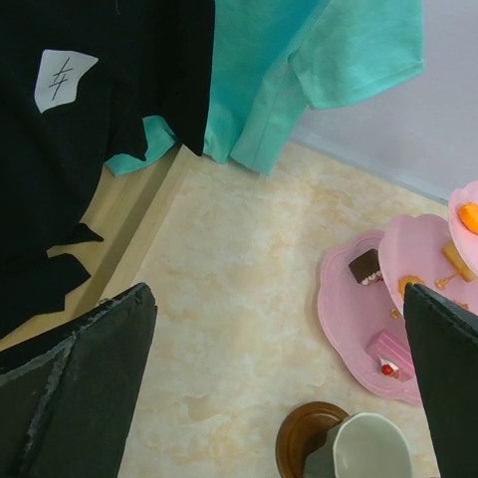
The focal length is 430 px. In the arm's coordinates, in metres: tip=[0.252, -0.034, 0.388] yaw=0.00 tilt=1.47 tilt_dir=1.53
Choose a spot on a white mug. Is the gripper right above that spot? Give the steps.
White mug: pixel (363, 452)
Going straight down, the gripper lands at: (162, 448)
Gap right in the image ≈ 0.192 m
Gap up in the image ≈ -0.005 m
Image right, in the arm's axes = (cos(yaw), sin(yaw)) = (cos(0.00), sin(0.00)) = (1.000, 0.000)
Image up, in the arm's axes = (-sin(yaw), cos(yaw)) = (0.000, 1.000)
Move = gap right * image right + gap up * image up = 0.192 * (1.000, 0.000) + (-0.005) * (0.000, 1.000) = (0.192, -0.005) m
Target = tip + move = (0.252, -0.034) + (0.192, -0.005) = (0.444, -0.039) m
Length of the move = sqrt(0.192^2 + (-0.005)^2) = 0.192 m
Lined up (within 0.02 m)? 0.192 >= 0.02, so no
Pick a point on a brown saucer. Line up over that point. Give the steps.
Brown saucer: pixel (305, 427)
Going straight down, the gripper lands at: (162, 448)
Gap right in the image ≈ 0.157 m
Gap up in the image ≈ 0.028 m
Image right, in the arm's axes = (cos(yaw), sin(yaw)) = (cos(0.00), sin(0.00)) = (1.000, 0.000)
Image up, in the arm's axes = (-sin(yaw), cos(yaw)) = (0.000, 1.000)
Move = gap right * image right + gap up * image up = 0.157 * (1.000, 0.000) + 0.028 * (0.000, 1.000) = (0.157, 0.028) m
Target = tip + move = (0.252, -0.034) + (0.157, 0.028) = (0.409, -0.006) m
Length of the move = sqrt(0.157^2 + 0.028^2) = 0.159 m
Already lined up (within 0.02 m)? 0.159 >= 0.02, so no
